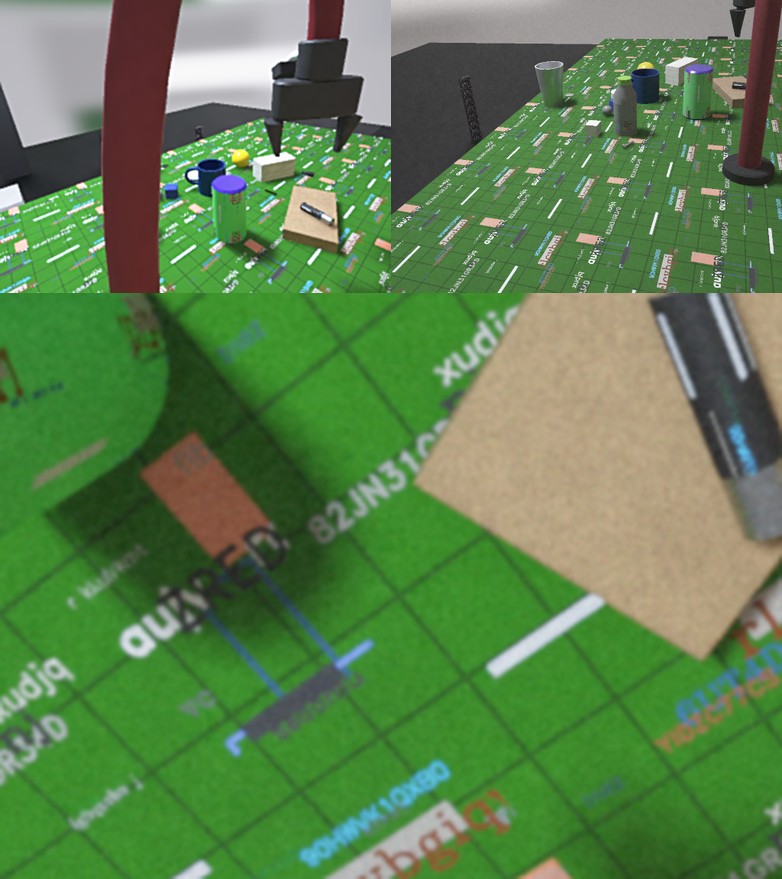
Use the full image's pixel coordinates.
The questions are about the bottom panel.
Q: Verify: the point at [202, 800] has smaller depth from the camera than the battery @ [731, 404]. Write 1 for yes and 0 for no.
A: 0
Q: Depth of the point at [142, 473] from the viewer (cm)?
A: about 31.5 centimeters
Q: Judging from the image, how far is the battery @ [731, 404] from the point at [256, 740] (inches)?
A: about 6.9 inches
